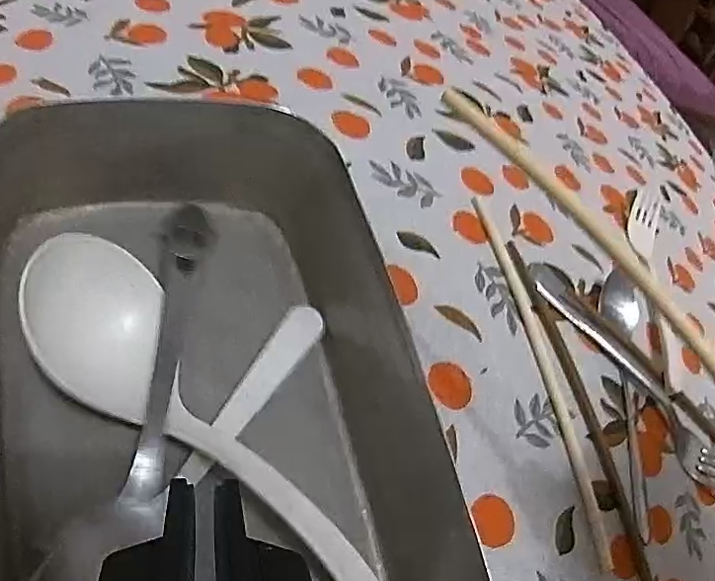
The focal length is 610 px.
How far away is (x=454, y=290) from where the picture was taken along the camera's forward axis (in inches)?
10.86

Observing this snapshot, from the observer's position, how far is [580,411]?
26.9 cm

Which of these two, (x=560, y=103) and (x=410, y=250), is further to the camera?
(x=560, y=103)

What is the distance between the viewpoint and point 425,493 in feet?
0.577

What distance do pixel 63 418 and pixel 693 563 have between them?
29.4cm

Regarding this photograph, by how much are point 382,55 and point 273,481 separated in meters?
0.293

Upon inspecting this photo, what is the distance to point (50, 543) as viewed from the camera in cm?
14.7

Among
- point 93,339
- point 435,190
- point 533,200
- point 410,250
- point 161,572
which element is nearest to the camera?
point 161,572

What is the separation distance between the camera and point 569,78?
490 millimetres

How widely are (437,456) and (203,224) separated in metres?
0.127

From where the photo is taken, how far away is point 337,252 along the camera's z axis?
8.54 inches

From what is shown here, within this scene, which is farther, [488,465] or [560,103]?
[560,103]

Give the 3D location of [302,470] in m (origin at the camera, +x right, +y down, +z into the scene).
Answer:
(-0.017, 0.060, 0.195)

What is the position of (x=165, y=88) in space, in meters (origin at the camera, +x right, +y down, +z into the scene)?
(-0.091, -0.103, 0.282)

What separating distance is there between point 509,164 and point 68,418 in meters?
0.287

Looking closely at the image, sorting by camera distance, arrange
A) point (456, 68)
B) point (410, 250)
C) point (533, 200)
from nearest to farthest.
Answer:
point (410, 250)
point (533, 200)
point (456, 68)

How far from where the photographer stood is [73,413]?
0.173m

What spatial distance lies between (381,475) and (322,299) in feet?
0.224

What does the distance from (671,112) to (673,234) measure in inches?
9.91

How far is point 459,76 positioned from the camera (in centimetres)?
40.1

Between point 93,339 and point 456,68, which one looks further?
point 456,68

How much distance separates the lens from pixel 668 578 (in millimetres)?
238

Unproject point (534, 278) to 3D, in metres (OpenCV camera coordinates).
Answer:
(0.092, -0.008, 0.306)
